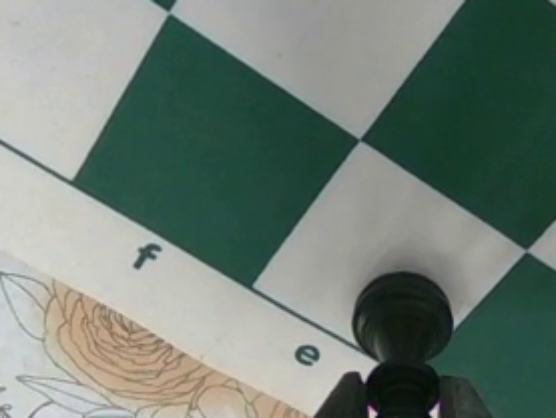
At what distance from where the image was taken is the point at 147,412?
18.6cm

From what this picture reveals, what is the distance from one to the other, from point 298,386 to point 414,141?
5.8 centimetres

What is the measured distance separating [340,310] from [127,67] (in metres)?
0.058

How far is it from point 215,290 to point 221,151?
2.8cm

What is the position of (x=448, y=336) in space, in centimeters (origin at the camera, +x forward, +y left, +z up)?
(16.2, -3.2, -2.4)

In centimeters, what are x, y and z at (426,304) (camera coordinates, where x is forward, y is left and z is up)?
(15.9, -2.8, -1.8)

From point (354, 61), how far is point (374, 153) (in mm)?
17

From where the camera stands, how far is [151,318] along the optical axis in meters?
0.174

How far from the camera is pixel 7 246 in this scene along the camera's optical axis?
0.560ft

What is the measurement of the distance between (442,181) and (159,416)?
8.0 centimetres

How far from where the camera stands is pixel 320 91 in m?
0.149

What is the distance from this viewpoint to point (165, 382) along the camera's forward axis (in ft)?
0.596

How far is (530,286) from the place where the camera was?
159 mm

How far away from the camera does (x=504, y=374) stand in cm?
16.8

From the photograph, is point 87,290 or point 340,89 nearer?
point 340,89

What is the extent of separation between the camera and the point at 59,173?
0.163 meters

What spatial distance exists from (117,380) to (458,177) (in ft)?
0.271

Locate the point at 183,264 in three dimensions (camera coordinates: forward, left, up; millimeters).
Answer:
(167, 17, -11)

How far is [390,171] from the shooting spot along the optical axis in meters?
0.153

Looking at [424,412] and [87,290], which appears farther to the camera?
[87,290]
